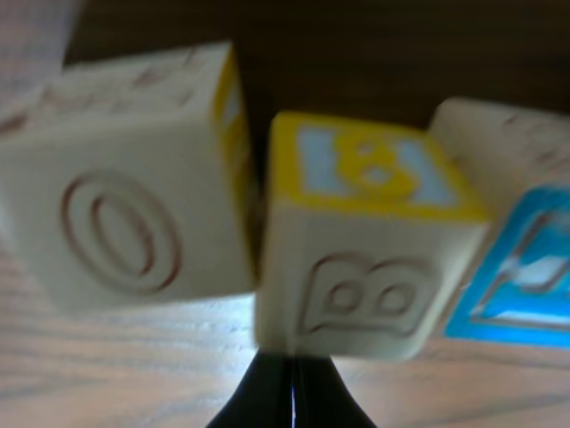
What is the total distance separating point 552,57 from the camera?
0.218 ft

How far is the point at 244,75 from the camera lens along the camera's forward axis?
6.7 cm

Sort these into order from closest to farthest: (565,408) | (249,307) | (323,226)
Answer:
(323,226) → (249,307) → (565,408)

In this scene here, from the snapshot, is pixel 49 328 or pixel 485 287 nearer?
pixel 485 287

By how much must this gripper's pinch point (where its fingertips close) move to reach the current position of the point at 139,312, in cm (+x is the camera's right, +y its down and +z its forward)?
(-3.8, -0.9, 0.6)

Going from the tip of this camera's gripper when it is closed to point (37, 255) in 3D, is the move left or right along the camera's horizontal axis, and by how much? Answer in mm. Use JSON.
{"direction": "left", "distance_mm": 31}

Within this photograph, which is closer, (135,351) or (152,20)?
(152,20)

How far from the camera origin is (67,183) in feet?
0.140

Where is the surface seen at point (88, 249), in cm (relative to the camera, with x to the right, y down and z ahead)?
(-2.5, 0.4, 4.8)

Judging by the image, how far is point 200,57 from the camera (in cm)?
6.0

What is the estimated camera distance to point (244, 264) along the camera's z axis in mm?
51

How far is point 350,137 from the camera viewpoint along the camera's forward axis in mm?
65

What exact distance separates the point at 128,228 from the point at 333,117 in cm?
4.2

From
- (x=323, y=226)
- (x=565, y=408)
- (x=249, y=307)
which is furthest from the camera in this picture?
(x=565, y=408)

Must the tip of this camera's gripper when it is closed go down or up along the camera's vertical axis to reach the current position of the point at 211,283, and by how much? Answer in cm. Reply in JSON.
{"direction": "up", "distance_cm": 2.5}

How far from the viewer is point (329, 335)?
2.30 inches

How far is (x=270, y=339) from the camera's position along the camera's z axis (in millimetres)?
61

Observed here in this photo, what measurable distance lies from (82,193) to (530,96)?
0.076 meters

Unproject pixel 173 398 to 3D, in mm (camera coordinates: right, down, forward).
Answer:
(-36, 61, 126)

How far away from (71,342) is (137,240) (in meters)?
0.081

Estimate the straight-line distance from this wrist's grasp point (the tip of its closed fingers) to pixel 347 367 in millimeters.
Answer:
33

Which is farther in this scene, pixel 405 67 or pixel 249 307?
pixel 249 307

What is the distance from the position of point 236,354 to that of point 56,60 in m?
0.086

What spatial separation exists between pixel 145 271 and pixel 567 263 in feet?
0.187

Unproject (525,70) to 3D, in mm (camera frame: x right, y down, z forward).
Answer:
(43, -25, 68)

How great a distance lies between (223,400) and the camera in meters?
0.127

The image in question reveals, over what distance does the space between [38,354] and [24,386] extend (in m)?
0.019
